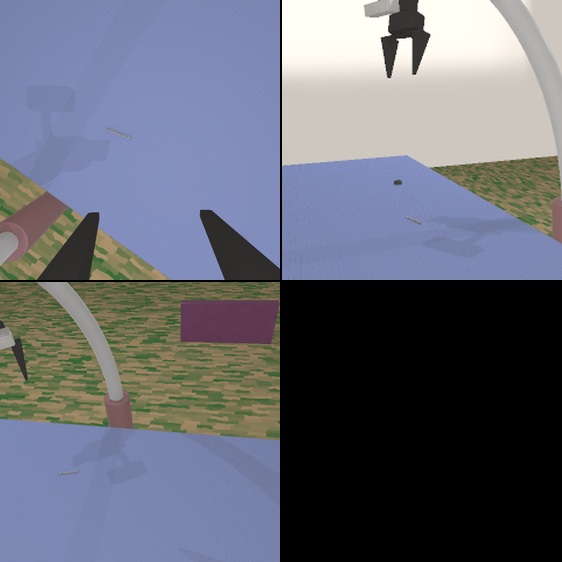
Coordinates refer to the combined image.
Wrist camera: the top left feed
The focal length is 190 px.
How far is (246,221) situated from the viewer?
1.385 feet

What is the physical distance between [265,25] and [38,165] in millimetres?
559

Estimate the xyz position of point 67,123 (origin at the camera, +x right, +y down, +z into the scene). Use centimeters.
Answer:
(-15.9, -3.5, 41.2)

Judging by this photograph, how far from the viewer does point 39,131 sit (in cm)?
41.3

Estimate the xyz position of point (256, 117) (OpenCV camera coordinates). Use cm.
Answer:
(24.0, -4.7, 40.9)

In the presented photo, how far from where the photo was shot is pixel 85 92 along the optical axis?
0.408m

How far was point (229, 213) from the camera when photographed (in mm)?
421

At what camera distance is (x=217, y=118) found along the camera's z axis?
410 mm

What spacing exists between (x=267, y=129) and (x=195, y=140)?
149 millimetres

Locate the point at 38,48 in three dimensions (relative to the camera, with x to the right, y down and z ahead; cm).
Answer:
(-21.8, -19.6, 40.3)

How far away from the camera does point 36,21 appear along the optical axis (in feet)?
1.310

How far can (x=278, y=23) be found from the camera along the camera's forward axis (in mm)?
398

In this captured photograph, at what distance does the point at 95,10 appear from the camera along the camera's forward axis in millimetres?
398

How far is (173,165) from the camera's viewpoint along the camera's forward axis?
416mm
